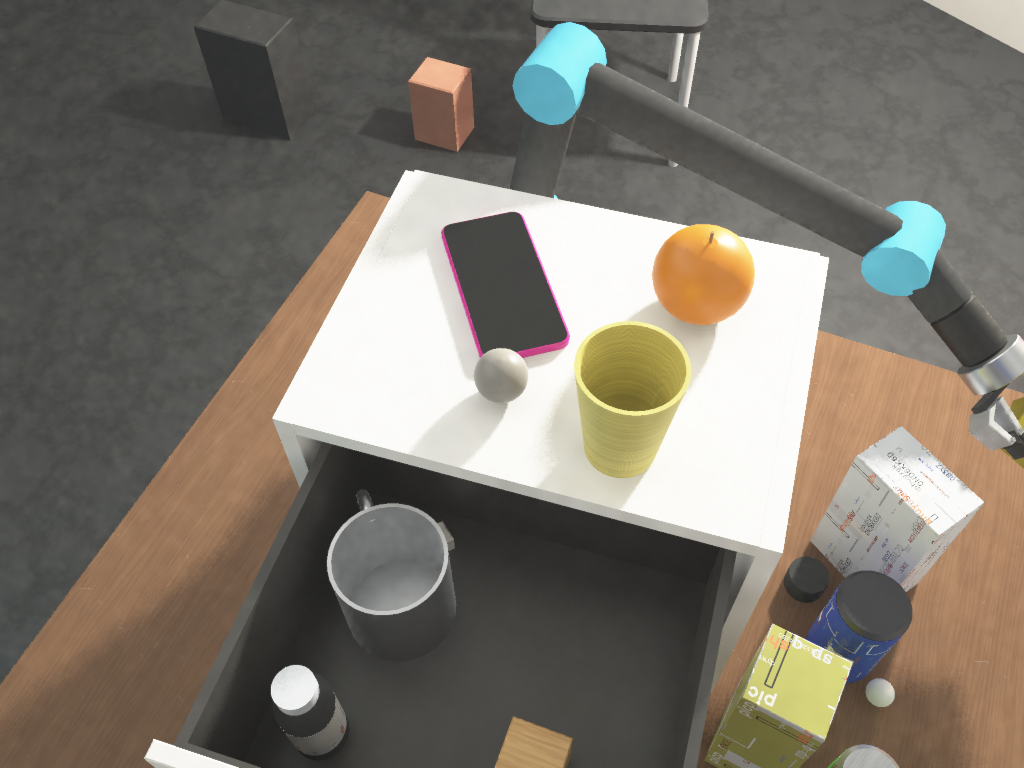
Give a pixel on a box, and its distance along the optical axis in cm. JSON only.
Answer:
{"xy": [780, 705], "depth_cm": 72.5}

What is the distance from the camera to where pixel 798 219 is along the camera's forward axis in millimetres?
869

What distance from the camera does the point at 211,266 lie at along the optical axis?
250.3 centimetres

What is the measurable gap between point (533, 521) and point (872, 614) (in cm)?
31.4

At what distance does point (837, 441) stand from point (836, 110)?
2.048 m

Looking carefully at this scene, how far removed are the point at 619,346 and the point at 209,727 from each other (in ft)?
1.223

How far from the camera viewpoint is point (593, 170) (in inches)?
106.14

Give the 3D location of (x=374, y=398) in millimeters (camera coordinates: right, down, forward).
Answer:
(-102, 11, 704)

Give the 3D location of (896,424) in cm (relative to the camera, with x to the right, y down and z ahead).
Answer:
(44.1, 4.6, 109.3)

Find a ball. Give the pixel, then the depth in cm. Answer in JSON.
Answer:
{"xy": [880, 692], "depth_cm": 89.3}

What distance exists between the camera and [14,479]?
7.019 ft

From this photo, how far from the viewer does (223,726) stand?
0.658 metres

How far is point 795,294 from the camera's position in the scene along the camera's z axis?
0.757 meters

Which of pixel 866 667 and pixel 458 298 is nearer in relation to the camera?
pixel 458 298

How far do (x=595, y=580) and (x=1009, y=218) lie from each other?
2.267 m

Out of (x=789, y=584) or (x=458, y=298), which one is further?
(x=789, y=584)

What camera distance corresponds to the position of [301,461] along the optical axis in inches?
29.06

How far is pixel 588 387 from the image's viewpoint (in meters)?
0.643

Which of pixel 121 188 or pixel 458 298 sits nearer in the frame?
pixel 458 298
